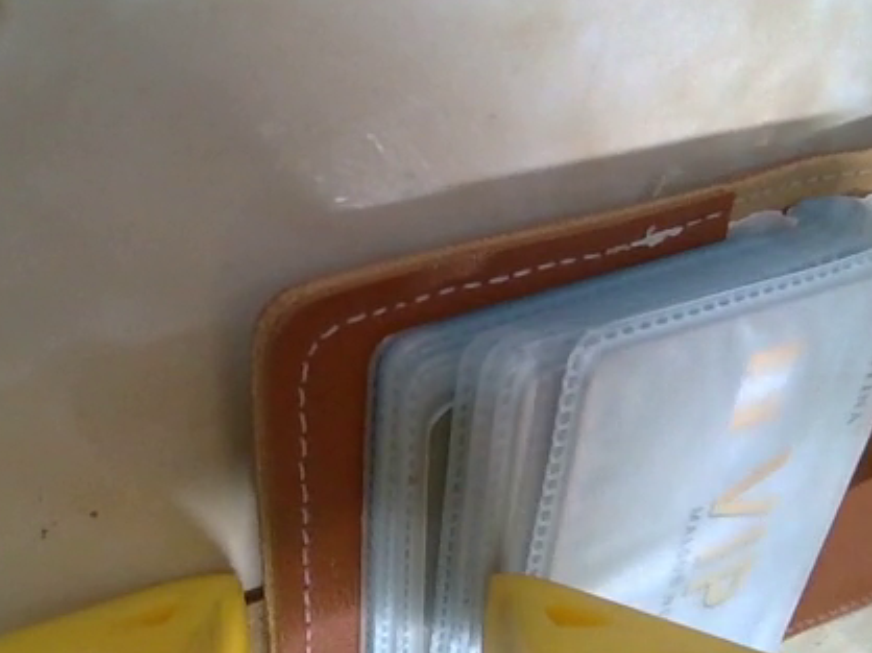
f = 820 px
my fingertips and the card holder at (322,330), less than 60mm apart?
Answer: yes
